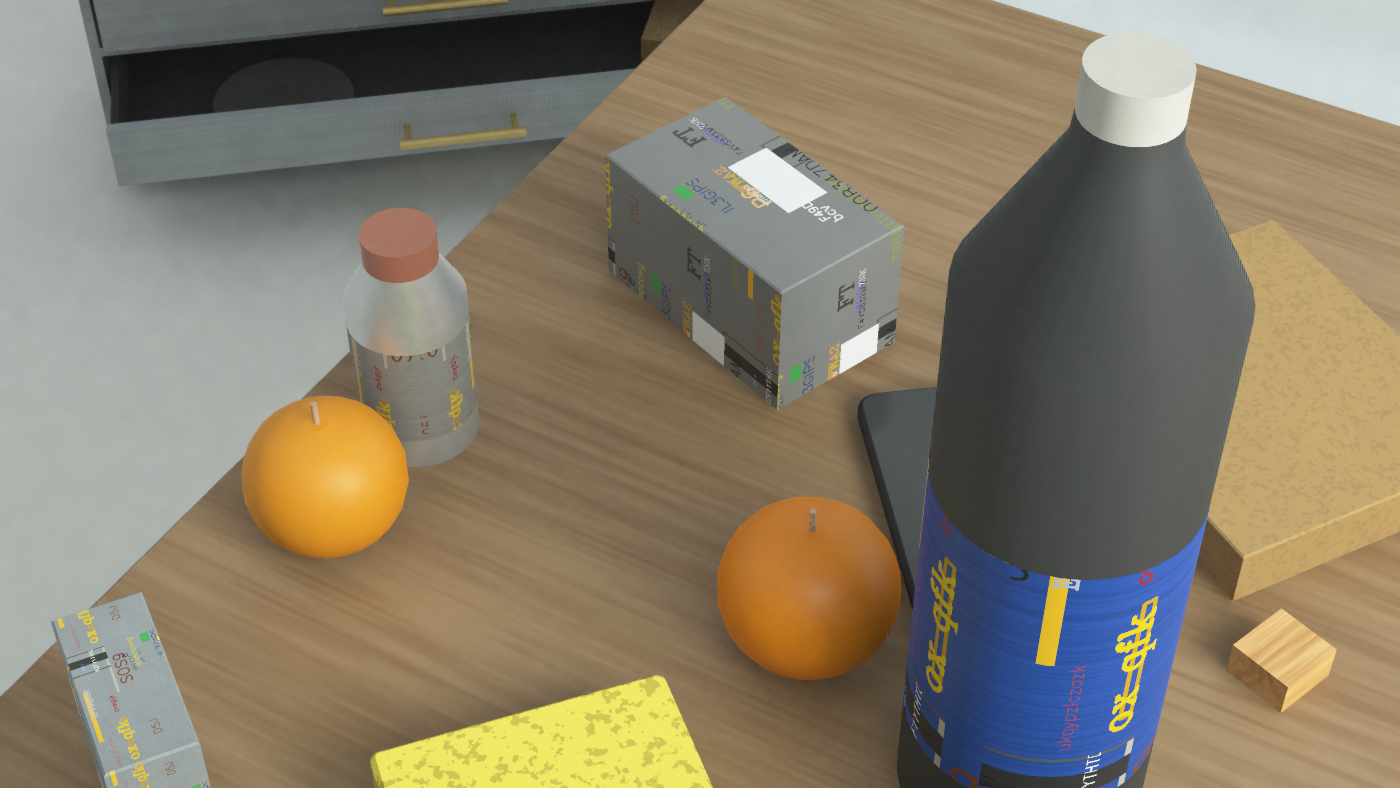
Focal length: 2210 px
Need the camera-distance difference: the spot at (459, 174) minus the bottle near (412, 337).
166.4cm.
what's the real distance the bottle near (412, 337) to the box near (753, 250)
14.6cm.
How far away from the viewer does the spot at (464, 397) sit?
90.1cm.
farther from camera: the box near (753, 250) or the spot at (282, 13)?
The spot at (282, 13).
What's the range from the camera to the spot at (402, 483)?
85.8cm.
